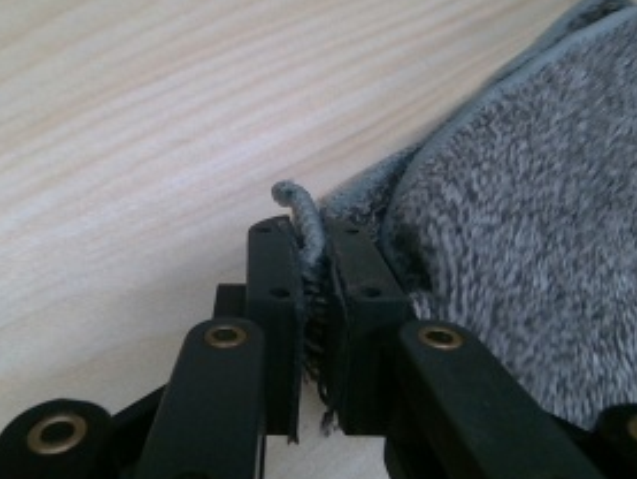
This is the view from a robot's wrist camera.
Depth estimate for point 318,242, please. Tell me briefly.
Point 318,242 appears at a camera distance of 108 mm.

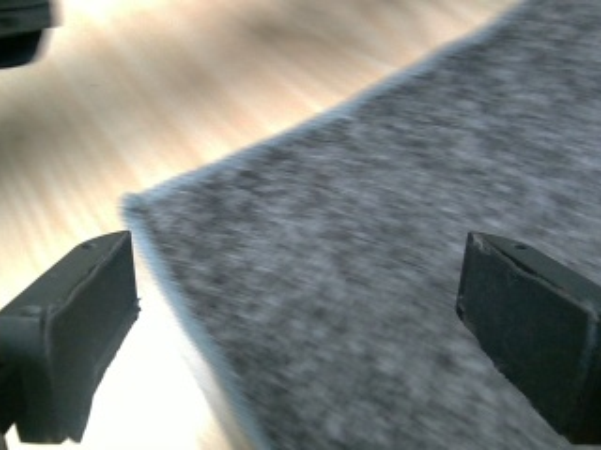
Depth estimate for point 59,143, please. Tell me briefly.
Point 59,143 appears at a camera distance of 183 mm.

